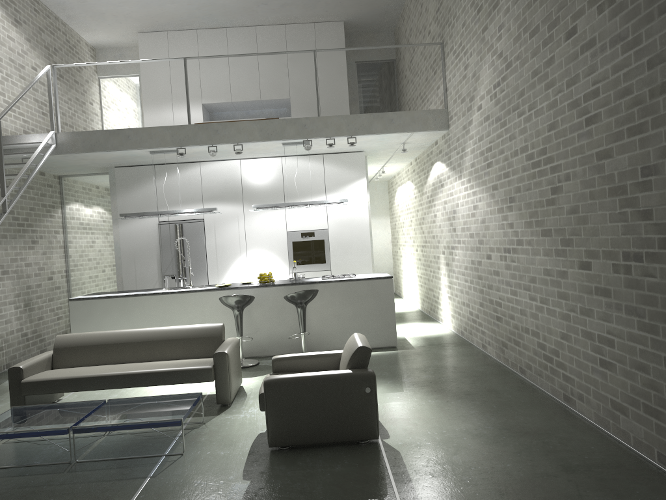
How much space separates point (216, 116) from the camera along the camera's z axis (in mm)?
12577

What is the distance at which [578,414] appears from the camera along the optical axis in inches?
181

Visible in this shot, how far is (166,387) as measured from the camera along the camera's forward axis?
21.3 feet

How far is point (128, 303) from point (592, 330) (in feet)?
19.2

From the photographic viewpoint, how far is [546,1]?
15.5ft

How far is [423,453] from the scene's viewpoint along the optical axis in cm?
403

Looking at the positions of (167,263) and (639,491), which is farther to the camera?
(167,263)

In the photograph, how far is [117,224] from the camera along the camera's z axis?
9.66m

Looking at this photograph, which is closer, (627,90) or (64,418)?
(627,90)

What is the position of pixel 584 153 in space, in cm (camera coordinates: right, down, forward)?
(185, -71, 425)

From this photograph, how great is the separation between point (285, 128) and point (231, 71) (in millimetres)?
4279

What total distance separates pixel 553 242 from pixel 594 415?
142cm

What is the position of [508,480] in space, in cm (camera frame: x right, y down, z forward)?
(106, 140, 350)

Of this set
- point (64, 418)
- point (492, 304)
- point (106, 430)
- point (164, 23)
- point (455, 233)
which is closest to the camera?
point (106, 430)

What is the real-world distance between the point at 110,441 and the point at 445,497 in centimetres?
286

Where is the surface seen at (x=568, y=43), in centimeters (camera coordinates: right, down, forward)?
(179, -157, 439)

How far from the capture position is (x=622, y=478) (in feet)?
11.3

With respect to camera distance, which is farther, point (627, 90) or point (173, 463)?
point (173, 463)

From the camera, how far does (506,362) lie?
6.39m

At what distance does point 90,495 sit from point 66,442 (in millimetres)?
1285

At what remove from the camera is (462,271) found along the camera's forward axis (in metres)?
8.11

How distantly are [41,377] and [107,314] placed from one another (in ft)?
7.83

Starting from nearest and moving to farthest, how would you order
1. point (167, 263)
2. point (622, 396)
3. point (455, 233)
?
point (622, 396) → point (455, 233) → point (167, 263)
